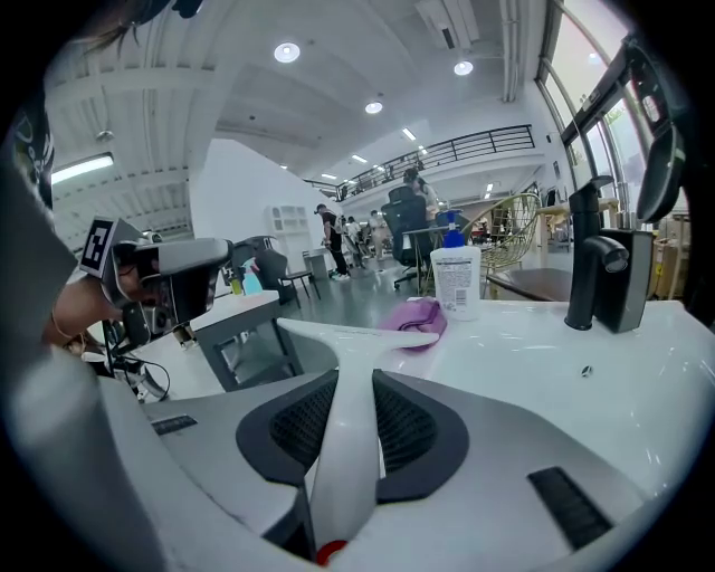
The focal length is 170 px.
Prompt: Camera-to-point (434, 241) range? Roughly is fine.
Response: about 5 feet

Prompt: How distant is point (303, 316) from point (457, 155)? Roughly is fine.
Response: about 20 feet

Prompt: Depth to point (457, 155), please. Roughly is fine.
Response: about 13 feet

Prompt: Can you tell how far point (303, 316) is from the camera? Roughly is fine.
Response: about 6 feet

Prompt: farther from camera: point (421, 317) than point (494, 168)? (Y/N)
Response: N

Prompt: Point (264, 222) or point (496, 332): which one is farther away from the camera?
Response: point (264, 222)

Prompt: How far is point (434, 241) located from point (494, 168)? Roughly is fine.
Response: about 15 feet

